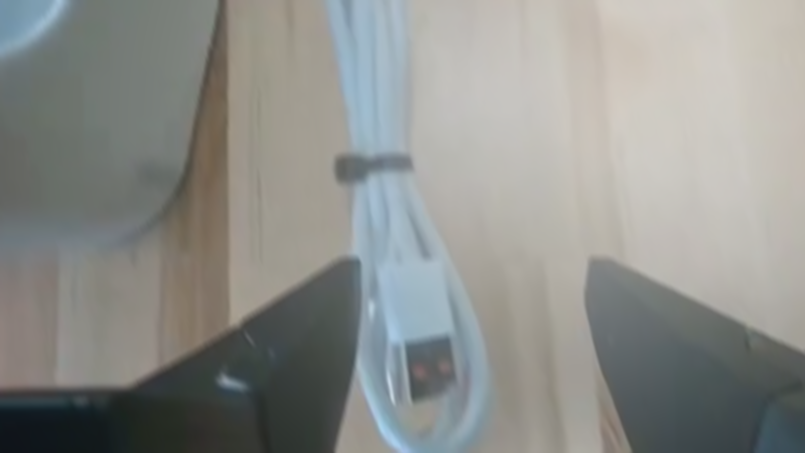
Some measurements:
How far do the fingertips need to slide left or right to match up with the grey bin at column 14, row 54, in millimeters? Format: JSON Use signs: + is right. {"right_mm": -69}
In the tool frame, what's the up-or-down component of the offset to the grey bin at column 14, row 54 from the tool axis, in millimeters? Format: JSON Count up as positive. {"up_mm": 48}
